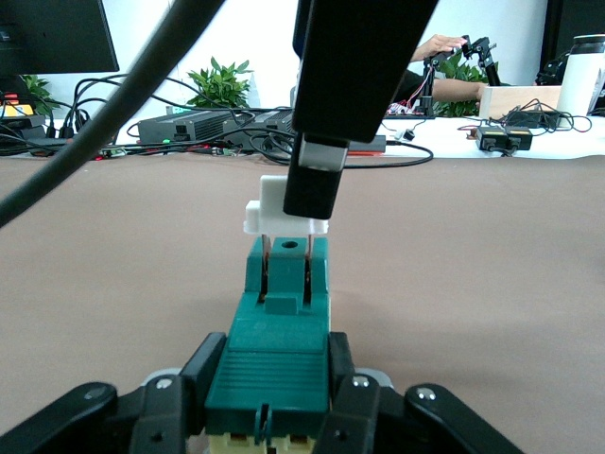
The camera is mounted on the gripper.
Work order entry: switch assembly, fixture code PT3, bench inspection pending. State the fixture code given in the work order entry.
The fixture code is PT3.
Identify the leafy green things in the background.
They are plants.
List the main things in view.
Gripper fingers, green device with a white part, black arm-like part, cables, electronic boxes, plants, monitor, white container with a dark lid, person's arm
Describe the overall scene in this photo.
A gripper with black fingers holds a green plastic device with a white piece at its far end, above a plain brown surface, while another black arm-like part reaches down from above. In the background, a white table holds cables, electronic boxes and other equipment, with leafy plants behind it. Someone's arm and hand can be seen near a black mechanical device on the right.
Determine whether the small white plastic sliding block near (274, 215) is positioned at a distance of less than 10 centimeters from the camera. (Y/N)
N
